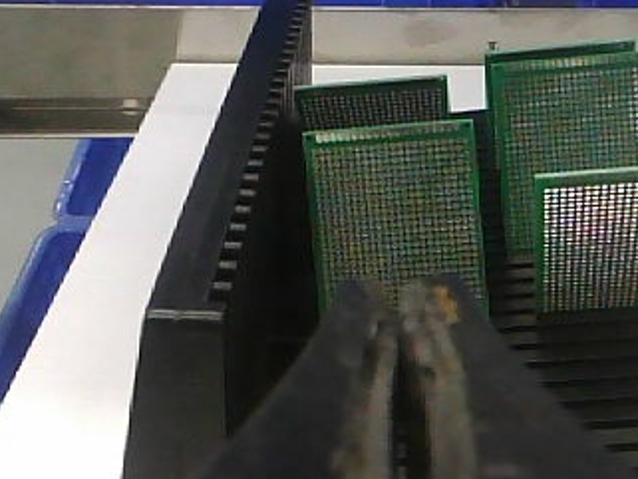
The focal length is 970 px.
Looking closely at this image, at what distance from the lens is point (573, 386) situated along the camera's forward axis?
31.9cm

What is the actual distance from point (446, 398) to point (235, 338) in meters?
0.184

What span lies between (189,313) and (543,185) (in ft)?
0.375

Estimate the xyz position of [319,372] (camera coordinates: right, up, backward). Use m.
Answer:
(0.000, -0.013, -0.099)

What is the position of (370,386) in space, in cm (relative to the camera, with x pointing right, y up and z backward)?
(0.5, -1.4, -9.9)

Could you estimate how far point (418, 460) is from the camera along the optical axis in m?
0.107

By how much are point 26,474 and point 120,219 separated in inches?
5.88

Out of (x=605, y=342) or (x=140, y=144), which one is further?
(x=140, y=144)

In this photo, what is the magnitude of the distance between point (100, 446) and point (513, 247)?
0.167 meters

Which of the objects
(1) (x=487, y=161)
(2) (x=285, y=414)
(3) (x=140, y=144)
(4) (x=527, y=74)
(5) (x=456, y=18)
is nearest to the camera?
(2) (x=285, y=414)

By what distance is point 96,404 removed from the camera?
1.213 ft

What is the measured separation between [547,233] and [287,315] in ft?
0.324

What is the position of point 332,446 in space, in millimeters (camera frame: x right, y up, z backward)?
(1, -17, -84)

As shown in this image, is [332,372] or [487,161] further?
[487,161]

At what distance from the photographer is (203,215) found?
0.296m

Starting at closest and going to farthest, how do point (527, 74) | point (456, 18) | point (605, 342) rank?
1. point (605, 342)
2. point (527, 74)
3. point (456, 18)

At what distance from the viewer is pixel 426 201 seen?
34.0 cm

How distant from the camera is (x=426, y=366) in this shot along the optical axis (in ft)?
0.339

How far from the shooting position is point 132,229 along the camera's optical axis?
1.506 feet

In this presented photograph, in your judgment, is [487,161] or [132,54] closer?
[487,161]

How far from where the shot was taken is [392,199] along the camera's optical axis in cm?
34.2

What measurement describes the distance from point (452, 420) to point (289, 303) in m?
0.267

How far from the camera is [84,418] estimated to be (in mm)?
364
